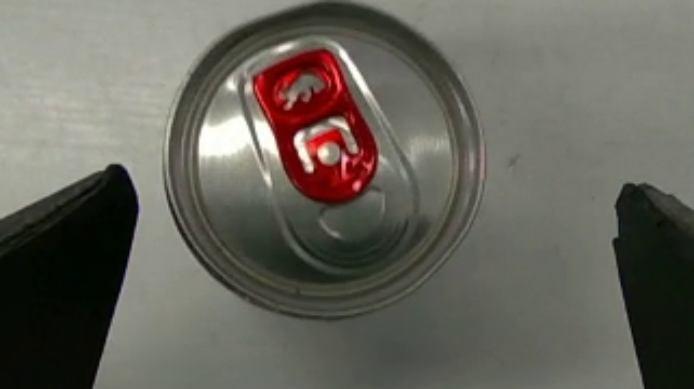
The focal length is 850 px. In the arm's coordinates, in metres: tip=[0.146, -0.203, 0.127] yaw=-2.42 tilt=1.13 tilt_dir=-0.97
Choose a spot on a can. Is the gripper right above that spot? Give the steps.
Can: pixel (325, 152)
Going straight down, the gripper lands at: (371, 198)
Error right in the image ≈ -0.012 m
Error up in the image ≈ 0.005 m
Image right, in the arm's axes = (cos(yaw), sin(yaw)) = (cos(-2.42), sin(-2.42)) = (-0.751, -0.661)
Image up, in the arm's axes = (-sin(yaw), cos(yaw)) = (0.661, -0.751)
Move = error right * image right + error up * image up = -0.012 * (-0.751, -0.661) + 0.005 * (0.661, -0.751) = (0.012, 0.004) m
Goal = tip + move = (0.146, -0.203) + (0.012, 0.004) = (0.158, -0.199) m
Distance to move = sqrt(0.012^2 + 0.004^2) = 0.013 m
Lined up (within 0.02 m)? 0.013 < 0.02, so yes
